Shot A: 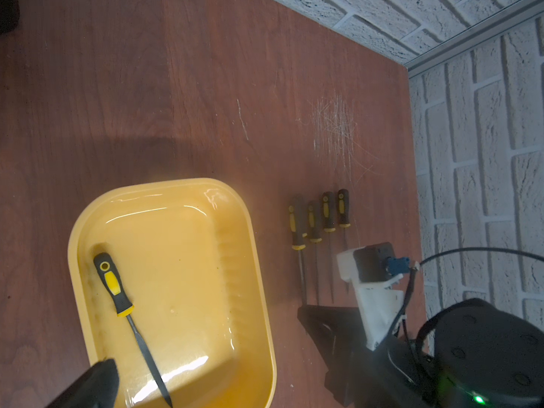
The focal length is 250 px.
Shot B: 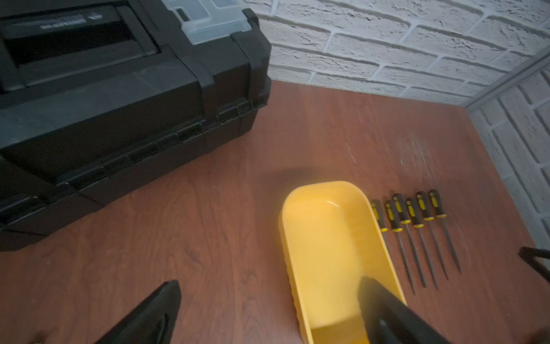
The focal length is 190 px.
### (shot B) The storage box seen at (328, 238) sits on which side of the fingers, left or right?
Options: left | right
right

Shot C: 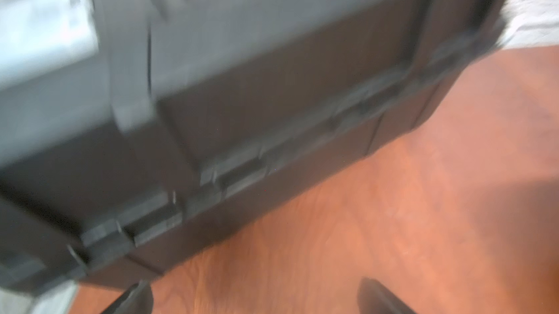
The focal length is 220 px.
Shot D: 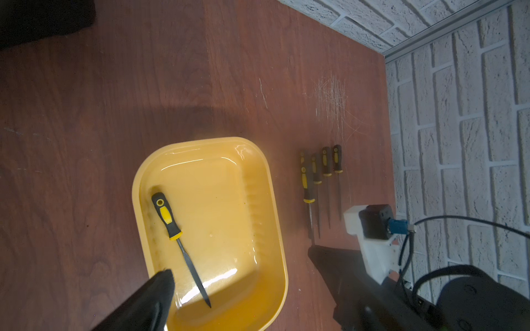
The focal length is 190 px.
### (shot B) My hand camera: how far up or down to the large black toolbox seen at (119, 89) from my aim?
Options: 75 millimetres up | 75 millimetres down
75 millimetres up

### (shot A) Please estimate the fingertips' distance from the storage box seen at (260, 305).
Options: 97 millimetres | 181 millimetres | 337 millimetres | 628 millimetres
181 millimetres

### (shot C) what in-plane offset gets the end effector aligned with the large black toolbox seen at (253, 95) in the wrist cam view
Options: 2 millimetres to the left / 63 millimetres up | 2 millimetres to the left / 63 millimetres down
2 millimetres to the left / 63 millimetres up

